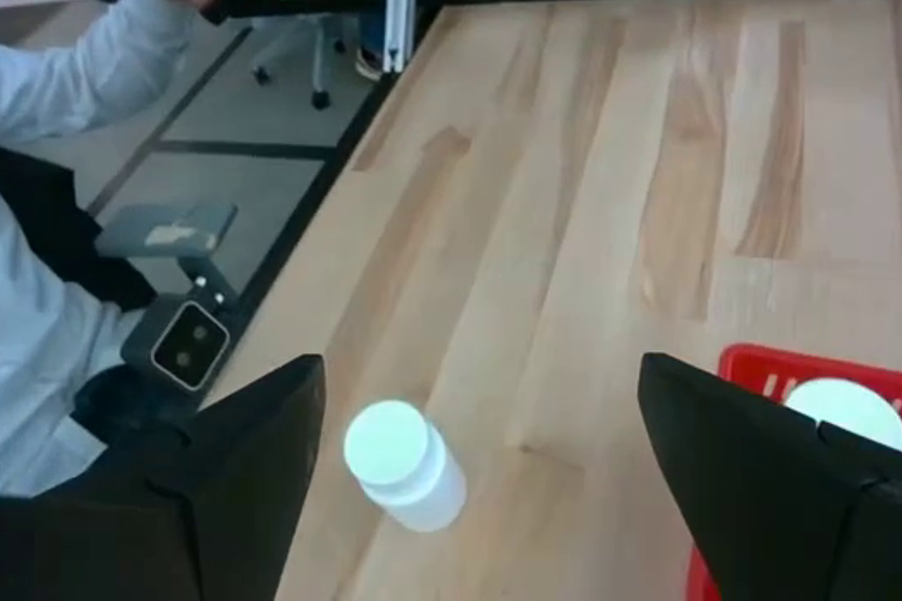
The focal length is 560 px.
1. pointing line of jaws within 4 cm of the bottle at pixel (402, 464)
no
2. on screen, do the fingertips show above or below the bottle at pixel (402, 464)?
The fingertips appear above the bottle at pixel (402, 464) in the camera image.
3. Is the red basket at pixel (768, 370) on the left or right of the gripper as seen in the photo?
That's right.
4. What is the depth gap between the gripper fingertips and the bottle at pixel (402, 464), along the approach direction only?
Estimated 8.4 cm.
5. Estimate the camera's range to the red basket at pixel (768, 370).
Roughly 22.2 cm.
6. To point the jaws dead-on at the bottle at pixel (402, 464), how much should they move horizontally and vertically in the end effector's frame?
In the gripper frame, pointing the fingers straight at the bottle at pixel (402, 464) calls for a shift of 2.7 cm left and 8.6 cm down.
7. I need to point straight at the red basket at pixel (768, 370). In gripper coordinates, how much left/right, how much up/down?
The gripper should go 11.9 cm right and 5.4 cm down.
